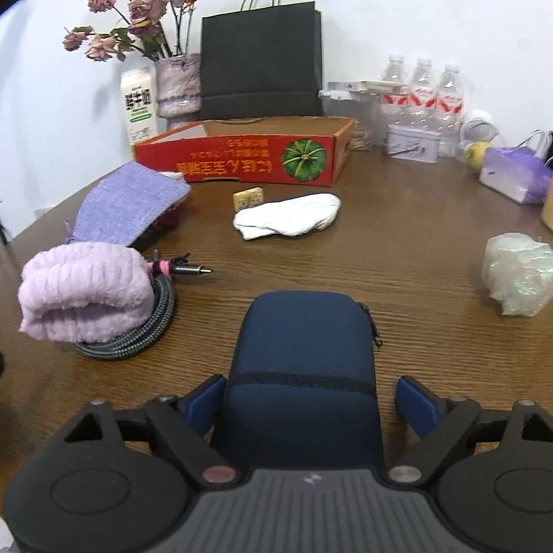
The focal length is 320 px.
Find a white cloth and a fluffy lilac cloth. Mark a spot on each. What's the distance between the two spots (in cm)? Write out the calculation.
White cloth: at (299, 215), depth ≈ 29.0 cm
Fluffy lilac cloth: at (79, 290), depth ≈ 14.5 cm
Difference in the image plane ≈ 14.3 cm
Depth difference = 29.0 - 14.5 = 14.5 cm
Straight-line distance = √(difference in the image plane² + depth difference²) = √(14.3² + 14.5²) = 20.4 cm
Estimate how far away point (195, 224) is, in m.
0.31
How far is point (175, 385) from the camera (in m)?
0.16
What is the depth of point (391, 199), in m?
0.37
